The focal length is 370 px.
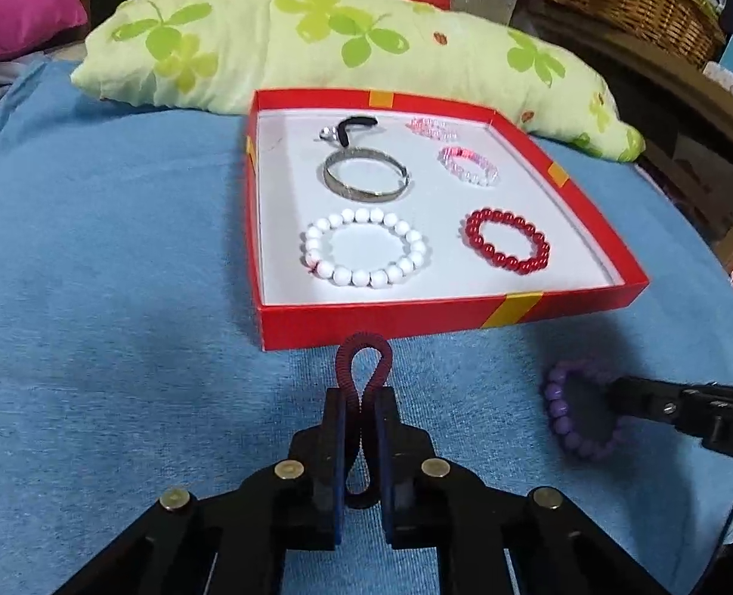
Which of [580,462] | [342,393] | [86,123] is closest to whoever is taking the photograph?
[342,393]

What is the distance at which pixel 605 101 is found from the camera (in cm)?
42.1

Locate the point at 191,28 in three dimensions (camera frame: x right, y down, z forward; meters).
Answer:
(-0.175, -0.278, 0.267)

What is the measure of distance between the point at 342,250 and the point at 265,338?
0.08m

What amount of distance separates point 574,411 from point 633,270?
138 millimetres

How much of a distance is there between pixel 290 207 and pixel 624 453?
0.25m

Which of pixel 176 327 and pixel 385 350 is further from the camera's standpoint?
pixel 176 327

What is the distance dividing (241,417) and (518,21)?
1.21 m

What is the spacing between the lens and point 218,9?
0.913 ft

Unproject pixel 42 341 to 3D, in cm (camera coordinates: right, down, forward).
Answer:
(-17.2, 2.2, 13.7)

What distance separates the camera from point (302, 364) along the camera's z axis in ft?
0.53

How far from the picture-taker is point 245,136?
0.29m

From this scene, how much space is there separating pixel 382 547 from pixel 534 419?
0.313ft

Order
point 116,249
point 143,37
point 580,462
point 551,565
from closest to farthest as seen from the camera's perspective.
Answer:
point 551,565 → point 580,462 → point 116,249 → point 143,37

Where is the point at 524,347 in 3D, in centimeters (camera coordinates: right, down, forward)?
(8.8, 2.7, 18.9)

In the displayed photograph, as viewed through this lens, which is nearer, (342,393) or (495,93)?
(342,393)

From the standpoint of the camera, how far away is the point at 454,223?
241 mm

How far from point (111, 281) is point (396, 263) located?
0.16 meters

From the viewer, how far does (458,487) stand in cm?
7.3

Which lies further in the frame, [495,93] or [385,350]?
[495,93]

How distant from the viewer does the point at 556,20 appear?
0.66 meters

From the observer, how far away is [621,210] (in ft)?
1.15

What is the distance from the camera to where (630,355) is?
200 millimetres
